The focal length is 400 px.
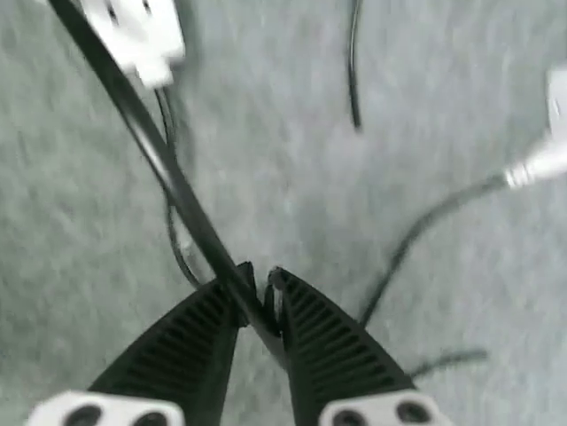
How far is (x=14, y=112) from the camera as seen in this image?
155mm

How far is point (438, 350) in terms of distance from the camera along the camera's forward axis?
0.273 metres

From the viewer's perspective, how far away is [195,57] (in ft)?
0.540

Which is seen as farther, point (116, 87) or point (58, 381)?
point (58, 381)

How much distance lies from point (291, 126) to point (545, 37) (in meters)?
0.139

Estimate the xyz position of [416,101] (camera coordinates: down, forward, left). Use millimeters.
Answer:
(-55, 198, -62)

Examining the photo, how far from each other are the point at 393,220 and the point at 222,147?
0.102m

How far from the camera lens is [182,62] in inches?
6.47

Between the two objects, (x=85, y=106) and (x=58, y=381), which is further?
(x=58, y=381)

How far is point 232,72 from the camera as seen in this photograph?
0.559ft

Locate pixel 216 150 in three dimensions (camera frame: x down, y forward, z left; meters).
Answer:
(-0.029, 0.181, 0.034)

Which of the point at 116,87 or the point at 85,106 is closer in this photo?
the point at 116,87

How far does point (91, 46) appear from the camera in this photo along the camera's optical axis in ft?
0.303

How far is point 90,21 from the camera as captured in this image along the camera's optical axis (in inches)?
5.35

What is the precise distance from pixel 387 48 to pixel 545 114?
0.105 metres

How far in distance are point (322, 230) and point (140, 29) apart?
0.123 meters

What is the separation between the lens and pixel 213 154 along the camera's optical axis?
182 millimetres
